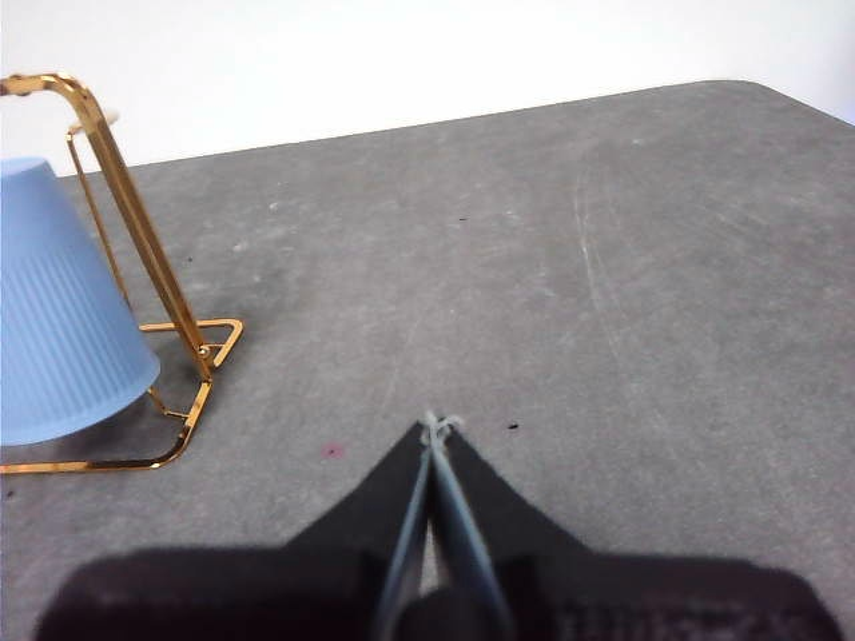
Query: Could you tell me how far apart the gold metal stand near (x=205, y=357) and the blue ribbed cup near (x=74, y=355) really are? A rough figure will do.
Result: 9 centimeters
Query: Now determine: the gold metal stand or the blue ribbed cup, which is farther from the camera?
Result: The gold metal stand
